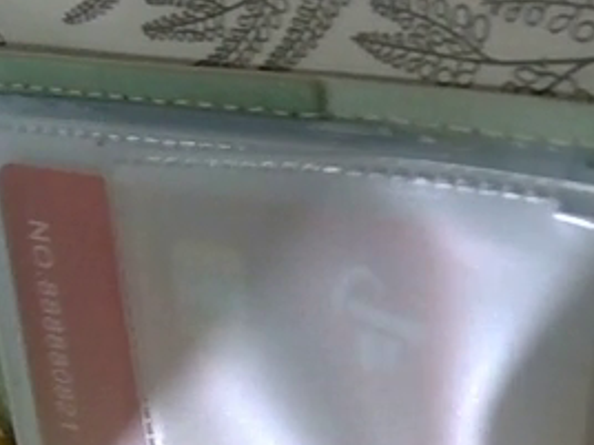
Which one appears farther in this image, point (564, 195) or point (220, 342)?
point (220, 342)

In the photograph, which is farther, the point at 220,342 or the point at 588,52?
the point at 220,342

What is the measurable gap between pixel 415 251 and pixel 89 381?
0.053 meters

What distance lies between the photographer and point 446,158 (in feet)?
0.252

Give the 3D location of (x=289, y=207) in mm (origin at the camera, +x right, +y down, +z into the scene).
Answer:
(-1, -1, 86)

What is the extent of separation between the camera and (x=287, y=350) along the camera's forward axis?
9.1cm

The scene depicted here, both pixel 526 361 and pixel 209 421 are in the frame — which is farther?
pixel 209 421

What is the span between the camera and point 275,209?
87 millimetres

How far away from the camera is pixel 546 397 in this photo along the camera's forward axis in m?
0.077

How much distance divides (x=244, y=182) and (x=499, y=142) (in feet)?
0.087

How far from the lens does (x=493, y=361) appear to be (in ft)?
0.257

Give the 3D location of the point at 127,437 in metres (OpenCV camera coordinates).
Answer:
(-0.022, 0.028, 0.111)

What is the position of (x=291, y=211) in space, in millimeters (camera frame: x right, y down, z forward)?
(0, -1, 86)

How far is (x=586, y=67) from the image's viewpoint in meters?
0.072

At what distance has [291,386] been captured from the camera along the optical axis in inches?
3.64

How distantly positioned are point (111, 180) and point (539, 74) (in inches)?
1.91

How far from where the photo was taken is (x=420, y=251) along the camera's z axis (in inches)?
3.12

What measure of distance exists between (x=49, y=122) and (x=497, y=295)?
0.182 ft

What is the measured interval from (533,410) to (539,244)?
0.016m

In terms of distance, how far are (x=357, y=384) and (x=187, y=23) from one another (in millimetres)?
42

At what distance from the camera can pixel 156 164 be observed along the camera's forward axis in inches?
3.73
